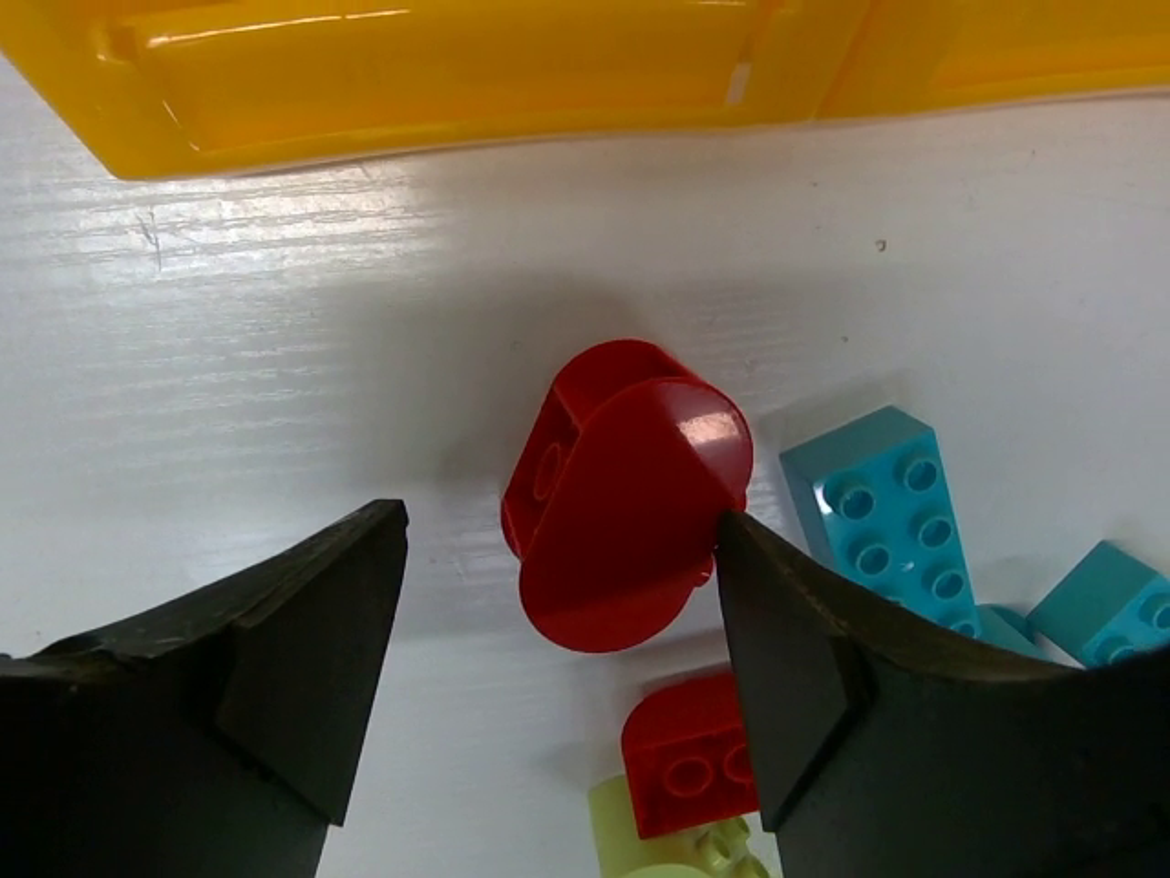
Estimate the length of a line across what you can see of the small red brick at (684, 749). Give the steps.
Physical span ≈ 3.5 cm
Endpoints: (672, 685), (699, 823)
Apparent span = √((699 − 672)² + (823 − 685)²) = 141 px
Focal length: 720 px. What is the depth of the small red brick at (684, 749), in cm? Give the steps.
Depth = focal length × physical span ÷ apparent span = 720 × 3.5 ÷ 141 = 17.9 cm
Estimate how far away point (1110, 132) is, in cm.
16.5
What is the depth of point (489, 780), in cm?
20.2
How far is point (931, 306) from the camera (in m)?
0.173
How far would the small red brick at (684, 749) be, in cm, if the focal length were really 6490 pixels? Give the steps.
Depth = focal length × physical span ÷ apparent span = 6490 × 3.5 ÷ 141 = 161.1 cm
